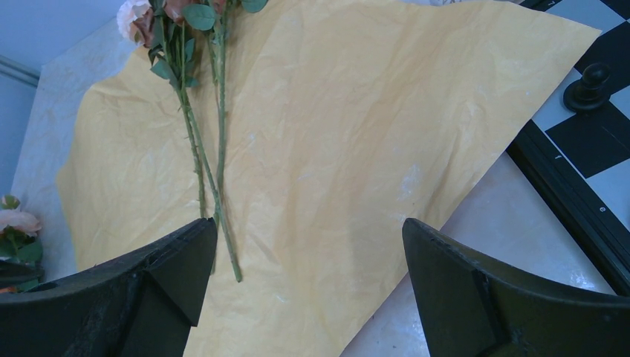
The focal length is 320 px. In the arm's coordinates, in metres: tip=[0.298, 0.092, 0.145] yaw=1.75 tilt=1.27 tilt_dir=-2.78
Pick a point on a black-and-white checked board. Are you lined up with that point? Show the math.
Black-and-white checked board: at (570, 148)
Going straight down, the gripper lands at: (379, 252)
Offset right in the image ≈ 0.124 m
Offset up in the image ≈ 0.050 m
Image right, in the arm's axes = (cos(yaw), sin(yaw)) = (cos(1.75), sin(1.75)) = (-0.178, 0.984)
Image up, in the arm's axes = (-sin(yaw), cos(yaw)) = (-0.984, -0.178)
Move = offset right × image right + offset up × image up = 0.124 × (-0.178, 0.984) + 0.050 × (-0.984, -0.178) = (-0.071, 0.113) m
New position = tip + move = (0.298, 0.092) + (-0.071, 0.113) = (0.227, 0.205) m
Distance to move = √((-0.071)² + 0.113²) = 0.133 m
Lined up (within 0.02 m)? 0.133 ≥ 0.02, so no
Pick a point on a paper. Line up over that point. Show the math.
Paper: at (385, 92)
Going straight down, the gripper lands at: (379, 252)
Offset right in the image ≈ 0.014 m
Offset up in the image ≈ 0.136 m
Image right, in the arm's axes = (cos(yaw), sin(yaw)) = (cos(1.75), sin(1.75)) = (-0.178, 0.984)
Image up, in the arm's axes = (-sin(yaw), cos(yaw)) = (-0.984, -0.178)
Move = offset right × image right + offset up × image up = 0.014 × (-0.178, 0.984) + 0.136 × (-0.984, -0.178) = (-0.136, -0.010) m
New position = tip + move = (0.298, 0.092) + (-0.136, -0.010) = (0.162, 0.082) m
Distance to move = √((-0.136)² + (-0.010)²) = 0.136 m
Lined up already (within 0.02 m)? 0.136 ≥ 0.02, so no
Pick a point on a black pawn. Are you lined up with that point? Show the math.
Black pawn: at (585, 97)
Going straight down, the gripper lands at: (379, 252)
Offset right in the image ≈ 0.134 m
Offset up in the image ≈ 0.073 m
Image right, in the arm's axes = (cos(yaw), sin(yaw)) = (cos(1.75), sin(1.75)) = (-0.178, 0.984)
Image up, in the arm's axes = (-sin(yaw), cos(yaw)) = (-0.984, -0.178)
Move = offset right × image right + offset up × image up = 0.134 × (-0.178, 0.984) + 0.073 × (-0.984, -0.178) = (-0.096, 0.119) m
New position = tip + move = (0.298, 0.092) + (-0.096, 0.119) = (0.202, 0.211) m
Distance to move = √((-0.096)² + 0.119²) = 0.153 m
Lined up (within 0.02 m)? 0.153 ≥ 0.02, so no
